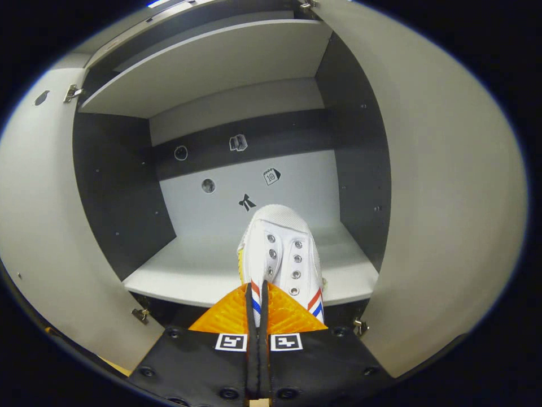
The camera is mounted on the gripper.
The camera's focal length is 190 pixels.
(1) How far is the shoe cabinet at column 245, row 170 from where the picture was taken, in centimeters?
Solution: 46.2 centimeters
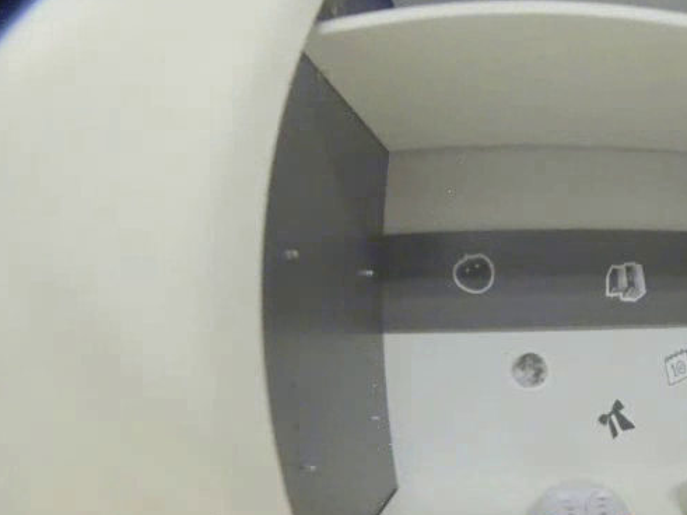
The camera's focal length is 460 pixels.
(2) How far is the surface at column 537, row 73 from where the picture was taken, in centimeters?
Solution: 34.0 centimeters
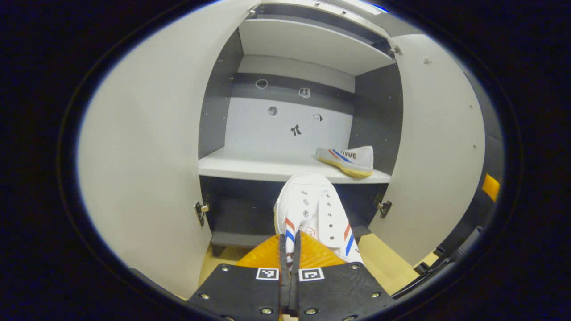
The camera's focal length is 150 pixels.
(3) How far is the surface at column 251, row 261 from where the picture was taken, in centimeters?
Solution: 7.5 centimeters
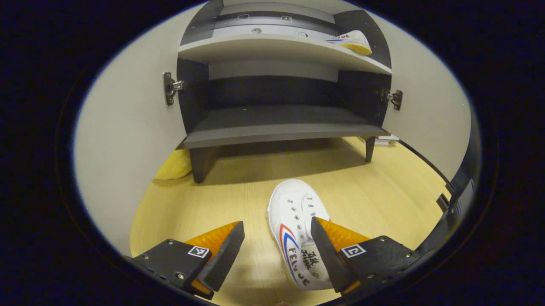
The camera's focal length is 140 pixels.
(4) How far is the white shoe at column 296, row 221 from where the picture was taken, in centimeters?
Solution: 16.0 centimeters
